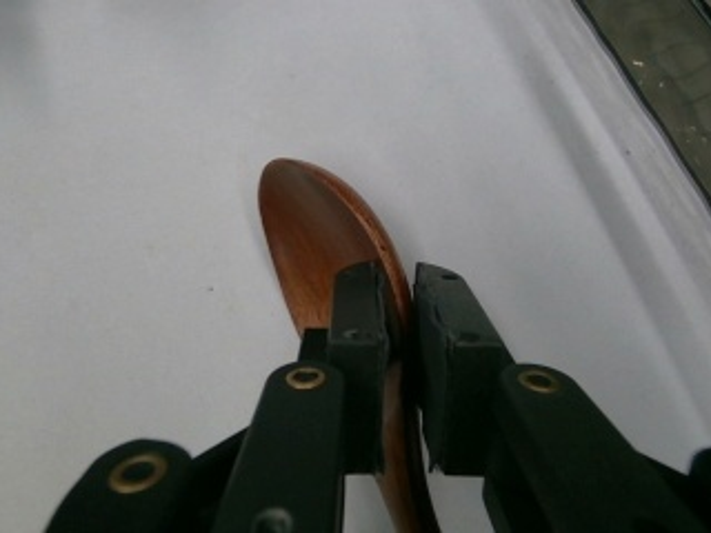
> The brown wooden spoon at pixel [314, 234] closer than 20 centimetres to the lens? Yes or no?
yes
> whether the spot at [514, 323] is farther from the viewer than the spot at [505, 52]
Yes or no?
no
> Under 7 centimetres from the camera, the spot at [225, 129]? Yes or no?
no
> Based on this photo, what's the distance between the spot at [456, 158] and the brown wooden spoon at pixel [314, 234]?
about 5.3 centimetres
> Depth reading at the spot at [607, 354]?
about 12.0 centimetres
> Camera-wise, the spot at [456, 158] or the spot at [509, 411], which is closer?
the spot at [509, 411]
